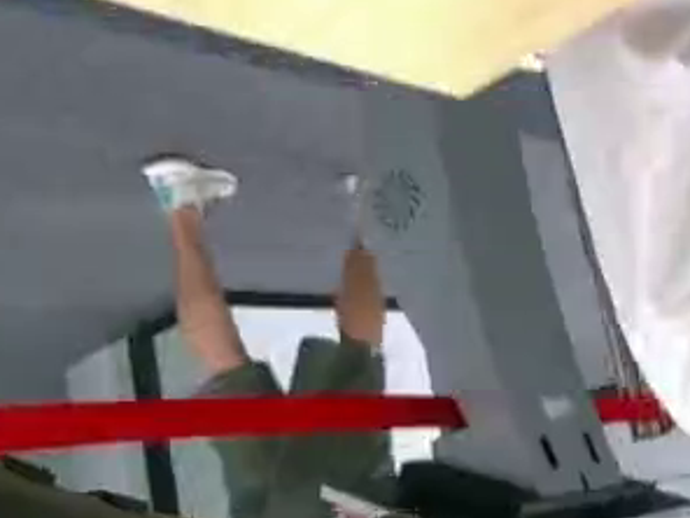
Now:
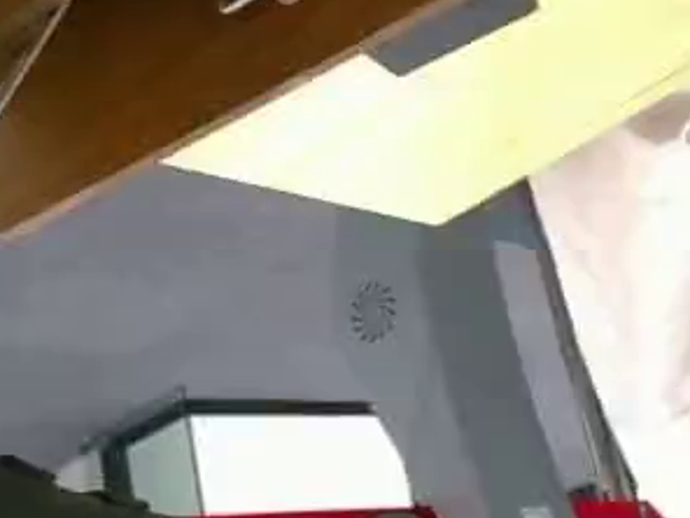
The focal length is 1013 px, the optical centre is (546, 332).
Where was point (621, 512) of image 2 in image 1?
[638, 410]
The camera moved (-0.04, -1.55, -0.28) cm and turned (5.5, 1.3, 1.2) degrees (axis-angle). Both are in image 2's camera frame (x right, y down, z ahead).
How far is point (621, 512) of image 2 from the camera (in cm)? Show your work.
Same point in image 1: (638, 410)
Lens distortion: small
Corrected for the turn = (638, 410) rotated by (-5.5, -1.3, -1.2) degrees = (618, 507)
Disparity in y = 507 - 512 = -5 px, too small to triangulate
Depth ~ 179.1 cm
